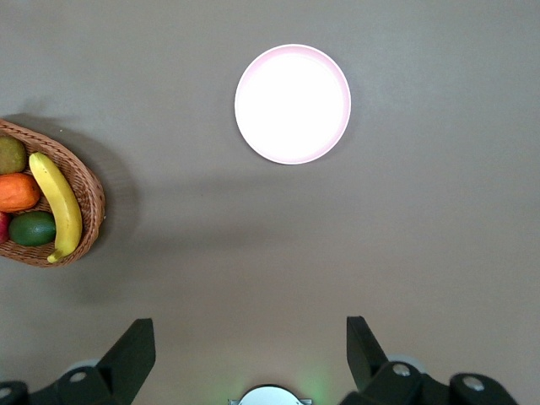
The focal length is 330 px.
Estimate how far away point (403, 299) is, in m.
0.649
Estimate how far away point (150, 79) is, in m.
0.578
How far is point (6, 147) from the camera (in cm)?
56.3
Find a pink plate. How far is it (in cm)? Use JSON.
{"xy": [293, 103], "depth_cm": 56.6}
